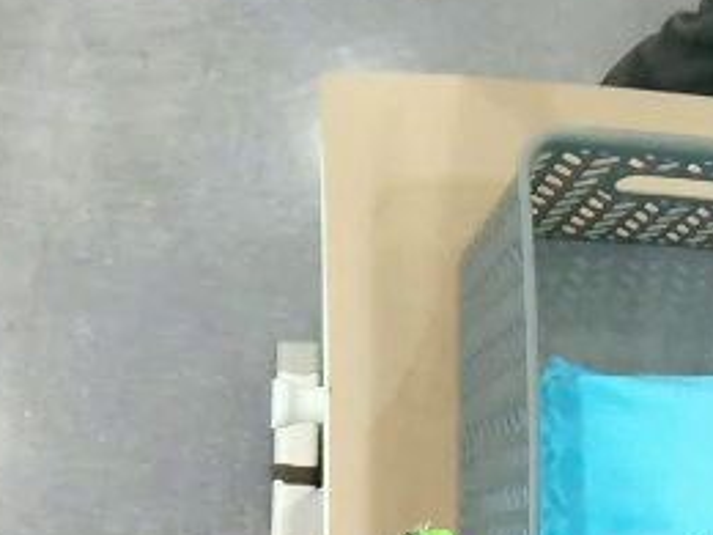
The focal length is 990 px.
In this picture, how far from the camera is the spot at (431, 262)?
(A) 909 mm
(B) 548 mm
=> (B) 548 mm
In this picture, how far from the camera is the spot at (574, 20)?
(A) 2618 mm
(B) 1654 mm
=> (B) 1654 mm
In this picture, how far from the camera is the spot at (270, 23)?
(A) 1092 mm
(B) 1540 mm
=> (B) 1540 mm
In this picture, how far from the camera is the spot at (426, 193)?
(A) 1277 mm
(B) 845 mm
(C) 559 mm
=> (C) 559 mm
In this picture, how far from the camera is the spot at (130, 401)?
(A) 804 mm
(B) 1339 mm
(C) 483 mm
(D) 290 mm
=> (B) 1339 mm
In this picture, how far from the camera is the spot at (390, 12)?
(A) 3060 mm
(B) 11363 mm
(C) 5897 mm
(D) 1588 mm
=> (D) 1588 mm
